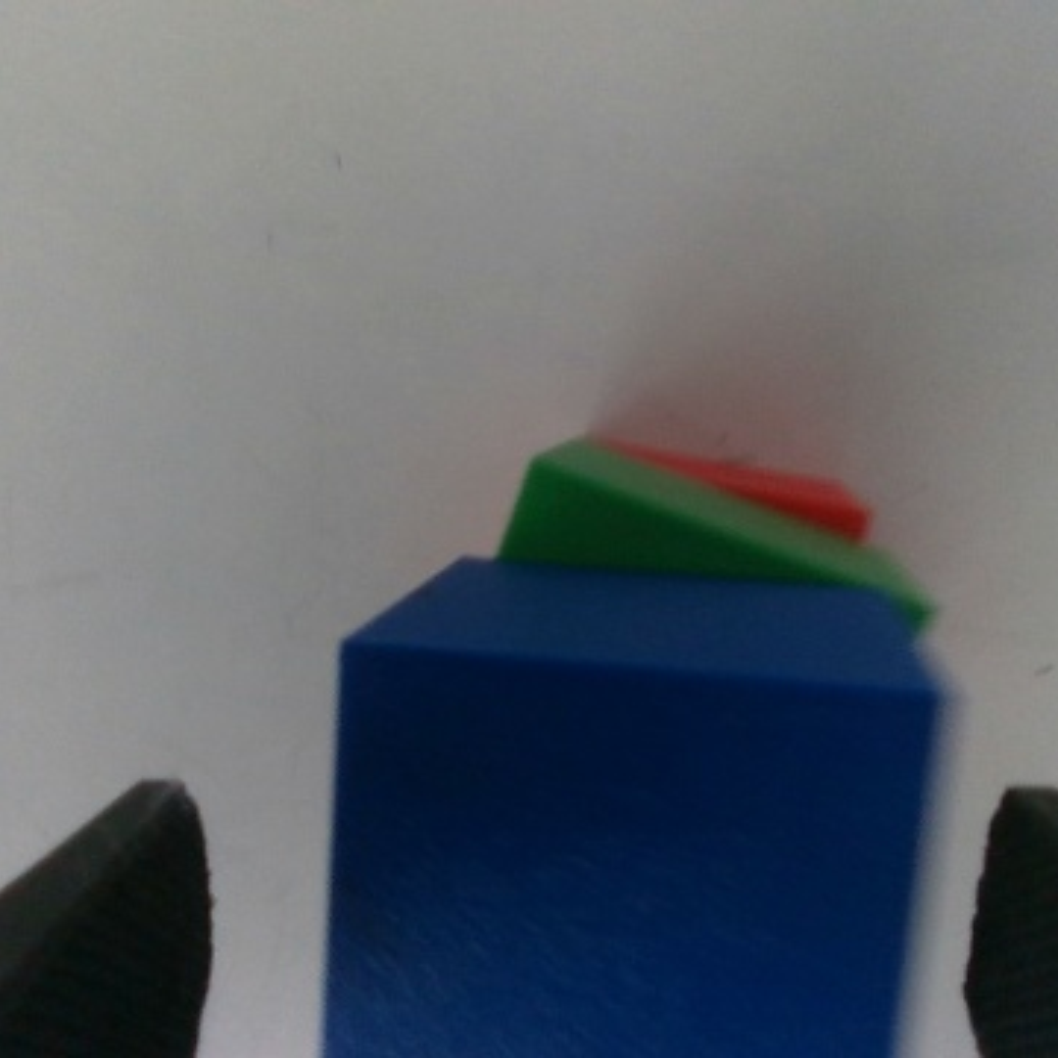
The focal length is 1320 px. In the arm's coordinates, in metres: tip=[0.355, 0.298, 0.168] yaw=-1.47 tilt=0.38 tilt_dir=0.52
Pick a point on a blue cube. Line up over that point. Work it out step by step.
Blue cube: pixel (633, 824)
Spot straight below the gripper: (596, 849)
Offset right in the picture ≈ 0.004 m
Offset up in the picture ≈ 0.003 m
Picture right, in the arm's axes = (cos(yaw), sin(yaw)) = (cos(-1.47), sin(-1.47)) = (0.101, -0.995)
Picture up, in the arm's axes = (-sin(yaw), cos(yaw)) = (0.995, 0.101)
Move = offset right × picture right + offset up × picture up = 0.004 × (0.101, -0.995) + 0.003 × (0.995, 0.101) = (0.003, -0.004) m
Goal = tip + move = (0.355, 0.298) + (0.003, -0.004) = (0.358, 0.294) m
Distance to move = √(0.003² + (-0.004)²) = 0.005 m
Lined up to begin with (within 0.02 m)? 0.005 < 0.02, so yes
